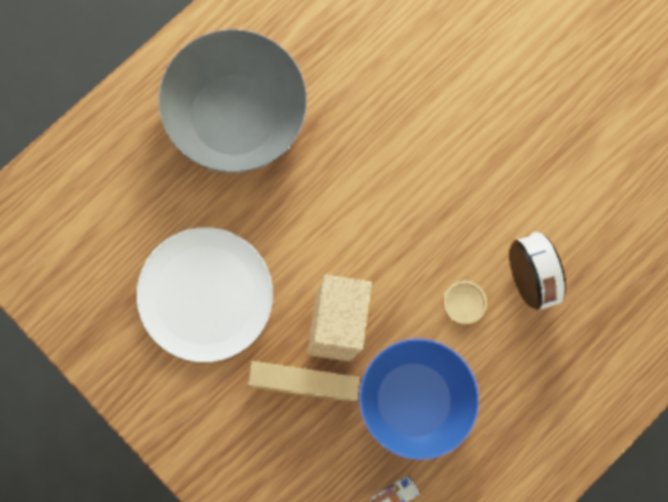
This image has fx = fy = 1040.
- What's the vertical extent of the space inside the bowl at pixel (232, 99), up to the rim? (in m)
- 0.055 metres
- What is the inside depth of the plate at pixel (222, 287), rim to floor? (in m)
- 0.010 metres
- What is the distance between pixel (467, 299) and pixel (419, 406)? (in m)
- 0.140 metres
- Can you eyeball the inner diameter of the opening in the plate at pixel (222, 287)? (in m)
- 0.155 metres
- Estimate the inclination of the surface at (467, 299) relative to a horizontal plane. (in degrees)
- 0°
